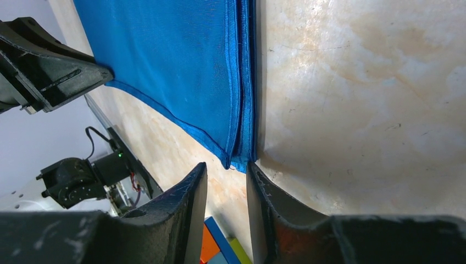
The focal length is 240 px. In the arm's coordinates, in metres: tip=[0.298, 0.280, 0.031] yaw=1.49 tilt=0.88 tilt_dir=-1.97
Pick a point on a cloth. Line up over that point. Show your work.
Cloth: pixel (173, 45)
Spot straight below the gripper: (238, 159)
Offset right in the image ≈ -0.072 m
Offset up in the image ≈ 0.057 m
Image right, in the arm's axes = (cos(yaw), sin(yaw)) = (cos(1.49), sin(1.49)) = (0.081, 0.997)
Image up, in the arm's axes = (-sin(yaw), cos(yaw)) = (-0.997, 0.081)
Move = offset right · image right + offset up · image up = -0.072 · (0.081, 0.997) + 0.057 · (-0.997, 0.081) = (-0.063, -0.067) m
New position = tip + move = (0.298, 0.280) + (-0.063, -0.067) = (0.235, 0.213) m
Distance to move = √((-0.063)² + (-0.067)²) = 0.092 m
Already lined up (within 0.02 m)? 0.092 ≥ 0.02, so no
